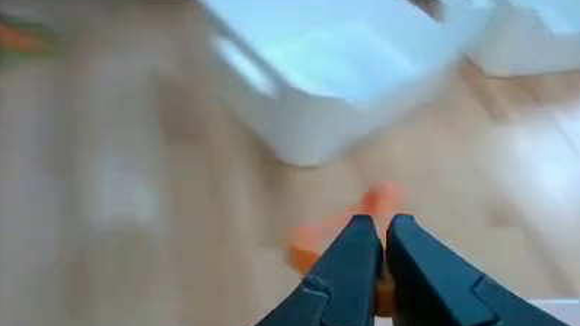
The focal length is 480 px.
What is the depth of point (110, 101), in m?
0.346
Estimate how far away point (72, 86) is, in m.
0.347
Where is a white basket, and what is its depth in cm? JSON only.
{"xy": [337, 54], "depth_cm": 43.6}
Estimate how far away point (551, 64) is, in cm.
48.8
